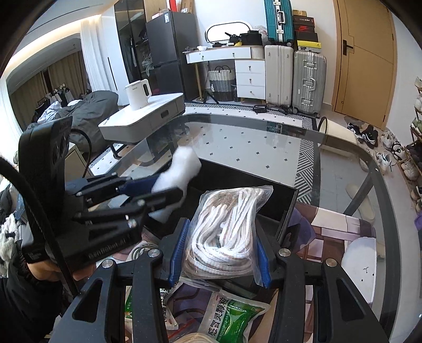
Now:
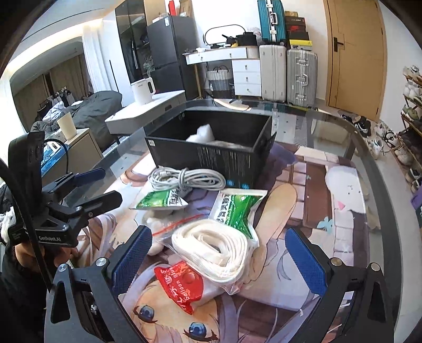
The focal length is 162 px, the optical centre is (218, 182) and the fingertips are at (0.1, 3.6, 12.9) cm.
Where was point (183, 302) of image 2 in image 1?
out of view
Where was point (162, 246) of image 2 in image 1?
out of view
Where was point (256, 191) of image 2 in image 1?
[257, 303]
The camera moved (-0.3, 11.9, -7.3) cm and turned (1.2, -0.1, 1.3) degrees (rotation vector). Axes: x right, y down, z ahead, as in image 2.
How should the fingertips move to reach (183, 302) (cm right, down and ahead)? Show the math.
Same point in image 1: out of view, so can't triangulate
Estimated depth ≈ 11.1 cm
Right of the camera ≈ -3.1 cm
Down from the camera ≈ 10.5 cm
From the fingertips = (right, down, depth) - fingertips = (-3.1, 10.5, 11.1) - (0.1, 3.6, 12.9) = (-3.2, 6.9, -1.8) cm
Between the fingers? no
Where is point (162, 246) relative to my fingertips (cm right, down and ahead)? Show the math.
Same point in image 1: out of view, so can't triangulate
Estimated depth ≈ 15.8 cm
Right of the camera ≈ -6.2 cm
Down from the camera ≈ 6.9 cm
From the fingertips = (right, down, depth) - fingertips = (-6.2, 6.9, 15.8) - (0.1, 3.6, 12.9) = (-6.3, 3.3, 2.9) cm
Between the fingers? no
